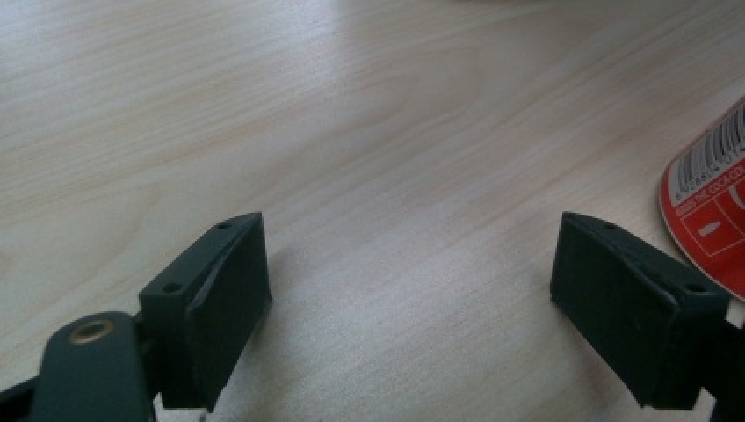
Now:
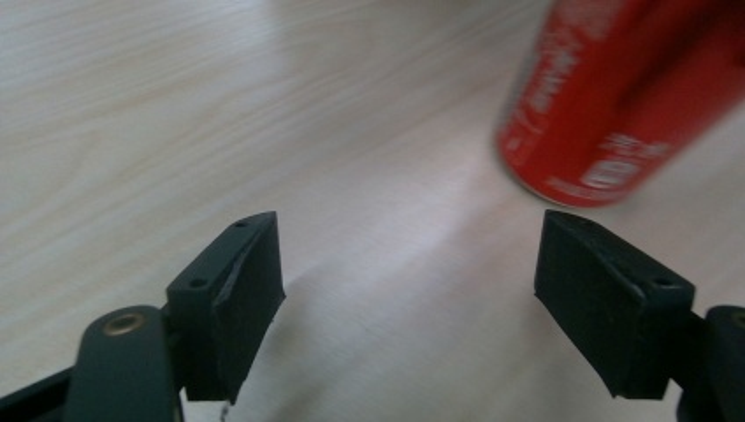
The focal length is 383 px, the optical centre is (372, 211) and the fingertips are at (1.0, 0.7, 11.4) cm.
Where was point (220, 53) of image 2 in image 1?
[304, 86]
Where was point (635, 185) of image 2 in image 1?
out of view
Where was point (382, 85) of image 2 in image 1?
[500, 130]
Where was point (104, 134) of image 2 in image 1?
[168, 187]
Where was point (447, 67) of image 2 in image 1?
[579, 109]
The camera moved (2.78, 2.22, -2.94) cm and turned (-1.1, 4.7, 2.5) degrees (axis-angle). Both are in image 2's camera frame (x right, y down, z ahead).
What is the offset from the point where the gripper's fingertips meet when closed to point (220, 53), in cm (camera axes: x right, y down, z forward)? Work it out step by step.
Same point in image 1: (304, 86)
Lens distortion: small
Corrected for the turn = (304, 86) rotated by (1.1, -4.7, -2.5) degrees = (265, 79)
Shift in x = 265 - 220 = 45 px
Pixels from centre = 265 - 372 = -107 px
Depth = (focal length * move right - pixels from centre * move ahead) / shift = (383 * 2.78 - (-107) * (-2.94)) / 45 = (1064.74 - 314.58) / 45 = 750.16 / 45 = 16.7 cm
Right of the camera = (x - centre x) * depth / focal length = (220 - 372) * 16.7 / 383 = -6.6 cm
Down from the camera = (y - centre y) * depth / focal length = (53 - 211) * 16.7 / 383 = -6.9 cm
Offset = (right, down, depth) - fingertips = (-6.6, -6.9, 16.7) - (1.0, 0.7, 11.4) = (-7.6, -7.6, 5.3) cm
Between the fingers? no
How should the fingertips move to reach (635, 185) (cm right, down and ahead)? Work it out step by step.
Same point in image 1: out of view, so can't triangulate
Depth: about 12.5 cm
Right of the camera = (x - centre x) * depth / focal length = (635 - 372) * 12.5 / 383 = 8.6 cm
Down from the camera = (y - centre y) * depth / focal length = (185 - 211) * 12.5 / 383 = -0.8 cm
Offset = (right, down, depth) - fingertips = (8.6, -0.8, 12.5) - (1.0, 0.7, 11.4) = (7.6, -1.5, 1.1) cm
Between the fingers? no
